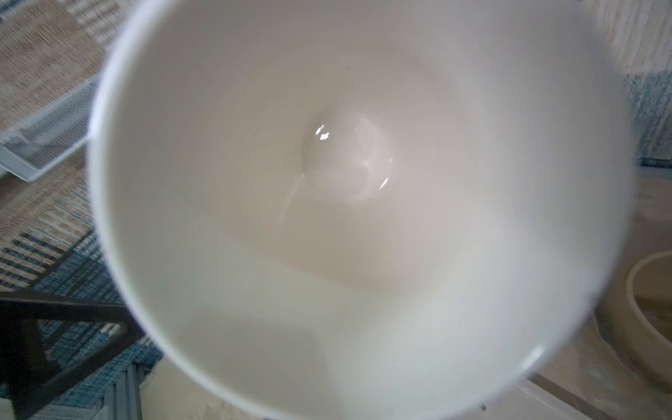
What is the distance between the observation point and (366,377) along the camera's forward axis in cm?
7.0

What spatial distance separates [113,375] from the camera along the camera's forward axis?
0.53m

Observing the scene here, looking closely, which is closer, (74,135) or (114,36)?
(74,135)

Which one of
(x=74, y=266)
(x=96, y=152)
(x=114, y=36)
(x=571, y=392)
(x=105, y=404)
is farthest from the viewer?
(x=105, y=404)

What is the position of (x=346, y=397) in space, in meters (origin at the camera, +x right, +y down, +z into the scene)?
(0.004, 0.048, 0.064)

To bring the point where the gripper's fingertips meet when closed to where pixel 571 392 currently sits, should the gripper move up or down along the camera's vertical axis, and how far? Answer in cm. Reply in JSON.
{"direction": "down", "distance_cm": 11.1}

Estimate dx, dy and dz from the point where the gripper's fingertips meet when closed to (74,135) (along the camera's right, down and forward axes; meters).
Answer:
(-0.406, -0.157, 0.275)

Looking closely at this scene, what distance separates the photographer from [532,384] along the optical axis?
23.1cm

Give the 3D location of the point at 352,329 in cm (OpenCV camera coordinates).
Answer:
(0.7, 4.0, 8.4)

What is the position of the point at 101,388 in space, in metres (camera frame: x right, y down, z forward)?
(-0.510, 0.373, 0.520)

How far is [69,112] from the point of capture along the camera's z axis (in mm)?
364

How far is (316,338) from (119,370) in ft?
2.39

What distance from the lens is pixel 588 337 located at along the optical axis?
23.6 cm

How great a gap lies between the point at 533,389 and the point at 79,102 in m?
0.69

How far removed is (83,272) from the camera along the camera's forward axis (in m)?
0.46

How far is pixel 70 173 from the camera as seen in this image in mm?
412

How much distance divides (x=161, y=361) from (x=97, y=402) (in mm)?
184

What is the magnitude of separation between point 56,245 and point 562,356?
75.5cm

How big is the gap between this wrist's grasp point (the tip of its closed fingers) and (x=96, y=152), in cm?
9.3

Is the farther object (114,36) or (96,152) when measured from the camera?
(114,36)

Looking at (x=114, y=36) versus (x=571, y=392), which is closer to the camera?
(x=571, y=392)

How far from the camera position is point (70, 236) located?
0.43 metres

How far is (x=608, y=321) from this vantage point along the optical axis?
0.19 meters

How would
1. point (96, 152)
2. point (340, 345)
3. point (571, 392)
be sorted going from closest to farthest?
point (96, 152) < point (340, 345) < point (571, 392)

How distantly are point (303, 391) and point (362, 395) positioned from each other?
1.6 cm

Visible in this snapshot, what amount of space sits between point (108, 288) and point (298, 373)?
626mm

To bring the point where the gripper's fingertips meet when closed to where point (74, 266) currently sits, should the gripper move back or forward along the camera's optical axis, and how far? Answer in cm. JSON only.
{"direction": "forward", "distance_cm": 34.9}
